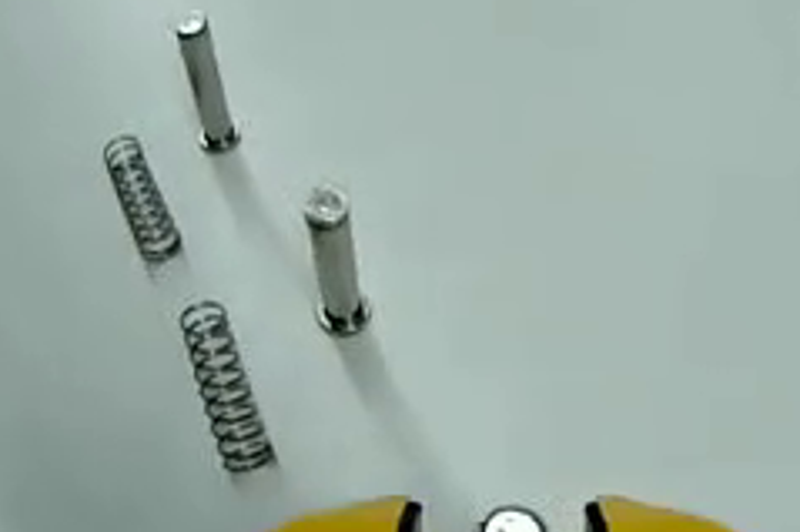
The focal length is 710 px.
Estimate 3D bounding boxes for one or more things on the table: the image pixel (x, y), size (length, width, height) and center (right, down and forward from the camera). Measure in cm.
- silver metal cylinder: [343, 306]; [1.4, 1.3, 5.8]; [-1.7, 0.2, 20.3] cm
- silver metal cylinder: [219, 132]; [1.3, 1.0, 5.7]; [-7.0, -5.9, 24.2] cm

